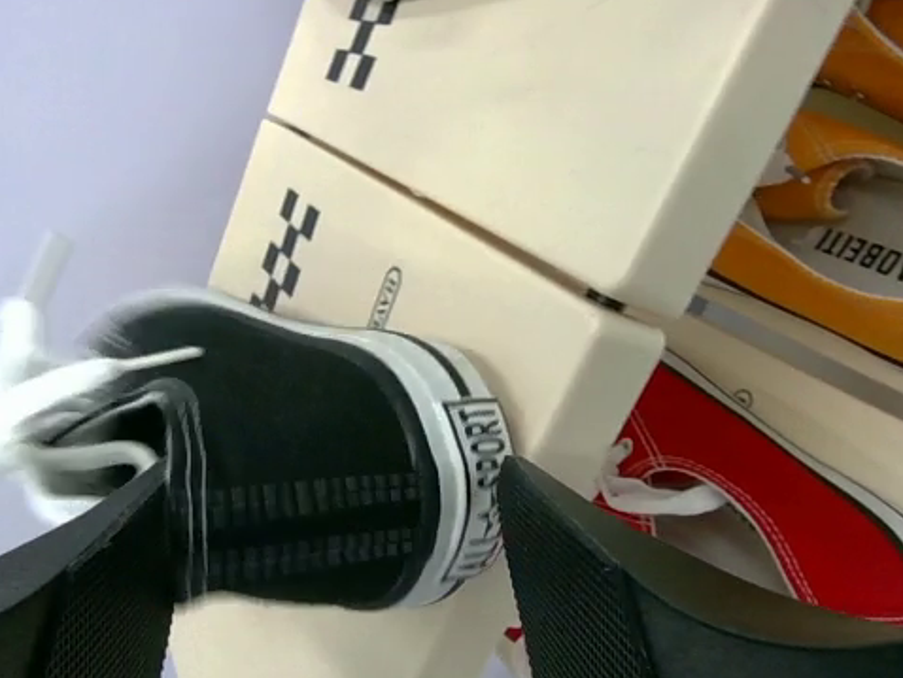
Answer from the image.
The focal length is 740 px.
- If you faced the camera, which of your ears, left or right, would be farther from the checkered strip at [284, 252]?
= left
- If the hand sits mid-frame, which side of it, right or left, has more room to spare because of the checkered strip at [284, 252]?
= right
